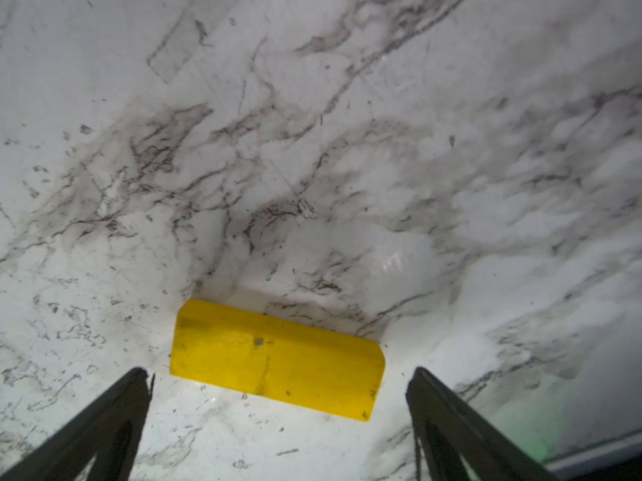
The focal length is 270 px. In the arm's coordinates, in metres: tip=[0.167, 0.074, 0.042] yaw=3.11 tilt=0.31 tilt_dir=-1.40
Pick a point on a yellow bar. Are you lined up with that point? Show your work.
Yellow bar: at (286, 361)
Where the gripper would land: (286, 355)
Error right in the picture ≈ 0.000 m
Error up in the picture ≈ -0.003 m
Picture right, in the arm's axes = (cos(yaw), sin(yaw)) = (cos(3.11), sin(3.11)) = (-1.000, 0.032)
Picture up, in the arm's axes = (-sin(yaw), cos(yaw)) = (-0.032, -1.000)
Move = error right × picture right + error up × picture up = 0.000 × (-1.000, 0.032) + (-0.003) × (-0.032, -1.000) = (0.000, 0.003) m
Target = tip + move = (0.167, 0.074) + (0.000, 0.003) = (0.167, 0.077) m
Distance to move = √(0.000² + 0.003²) = 0.003 m
Lined up (within 0.02 m)? 0.003 < 0.02, so yes
